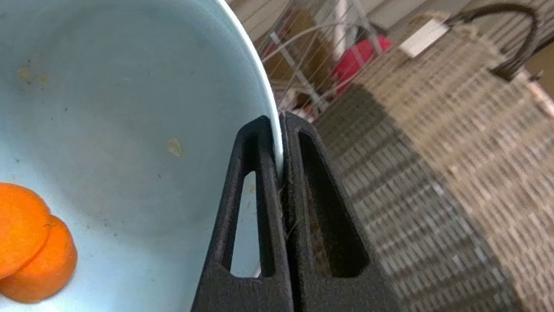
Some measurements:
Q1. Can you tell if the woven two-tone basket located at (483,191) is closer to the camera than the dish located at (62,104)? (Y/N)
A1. N

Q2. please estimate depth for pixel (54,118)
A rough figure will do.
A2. I'd estimate 10 in.

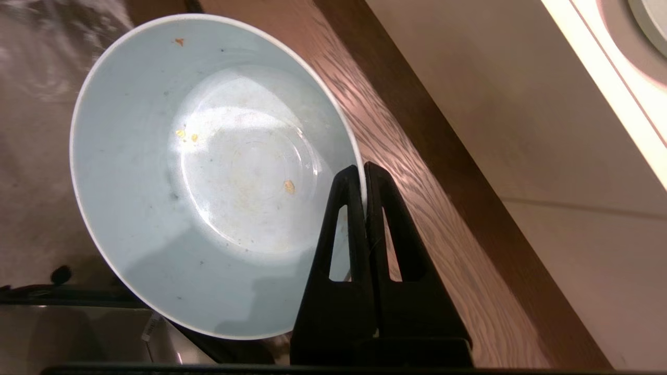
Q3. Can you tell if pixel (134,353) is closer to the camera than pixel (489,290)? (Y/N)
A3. Y

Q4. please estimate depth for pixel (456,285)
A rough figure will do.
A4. I'd estimate 27 in.

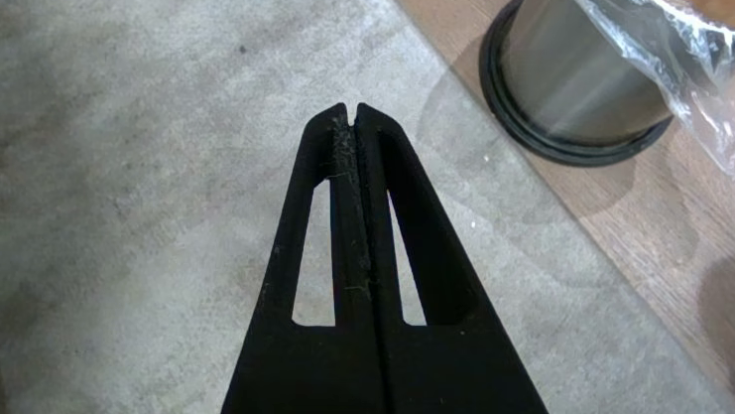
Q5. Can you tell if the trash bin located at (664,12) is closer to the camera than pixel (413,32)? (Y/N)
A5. Y

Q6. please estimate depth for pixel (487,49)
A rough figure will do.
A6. I'd estimate 31 in.

